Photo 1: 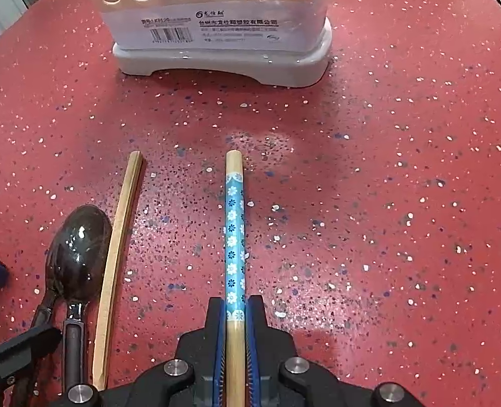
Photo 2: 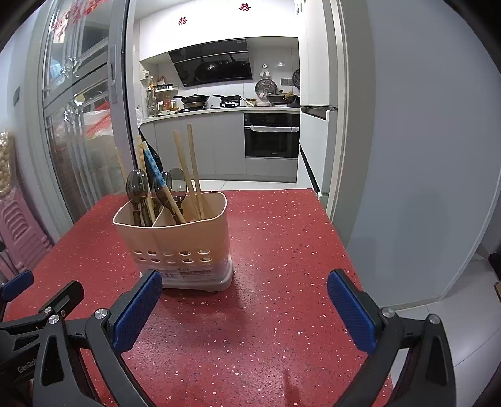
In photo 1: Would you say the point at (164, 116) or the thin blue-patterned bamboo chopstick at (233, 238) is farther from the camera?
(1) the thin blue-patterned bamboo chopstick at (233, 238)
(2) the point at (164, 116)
2
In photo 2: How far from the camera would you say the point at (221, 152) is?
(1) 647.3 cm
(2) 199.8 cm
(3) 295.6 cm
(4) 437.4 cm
2
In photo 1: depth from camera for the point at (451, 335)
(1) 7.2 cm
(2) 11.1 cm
2
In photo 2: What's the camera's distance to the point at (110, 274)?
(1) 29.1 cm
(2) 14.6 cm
1
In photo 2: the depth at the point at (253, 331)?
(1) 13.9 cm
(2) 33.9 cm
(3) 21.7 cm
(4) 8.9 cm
3
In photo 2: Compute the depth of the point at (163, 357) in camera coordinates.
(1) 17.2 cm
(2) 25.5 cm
1
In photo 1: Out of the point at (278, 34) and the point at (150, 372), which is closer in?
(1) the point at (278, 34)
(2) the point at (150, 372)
2
